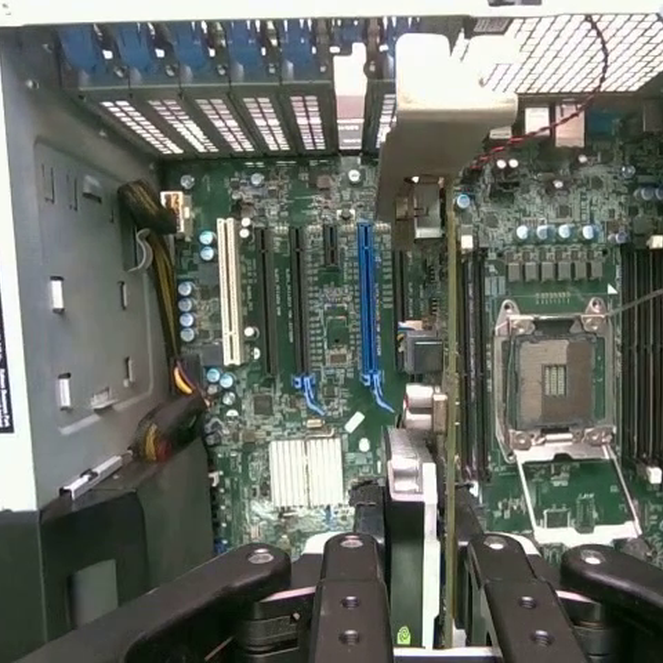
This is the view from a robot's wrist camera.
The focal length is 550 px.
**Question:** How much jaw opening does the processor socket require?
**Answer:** 75 millimeters.

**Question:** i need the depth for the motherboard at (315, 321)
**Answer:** 334 millimeters.

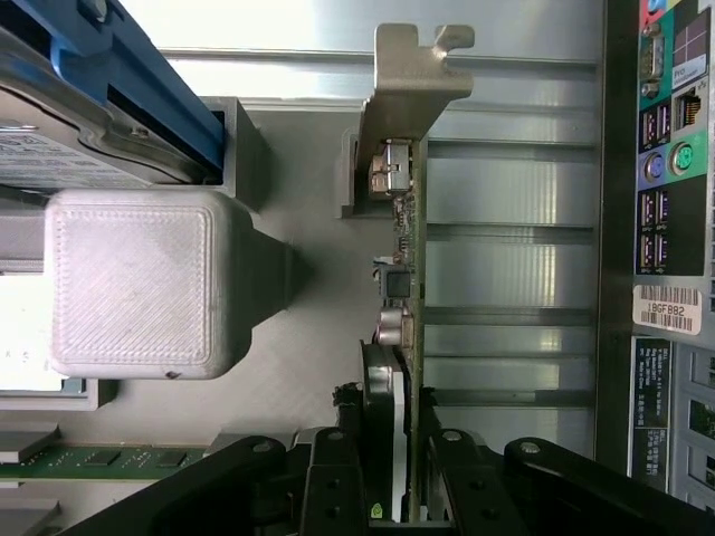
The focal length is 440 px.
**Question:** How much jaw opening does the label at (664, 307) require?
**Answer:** 17 millimeters.

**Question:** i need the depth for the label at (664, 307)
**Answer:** 177 millimeters.

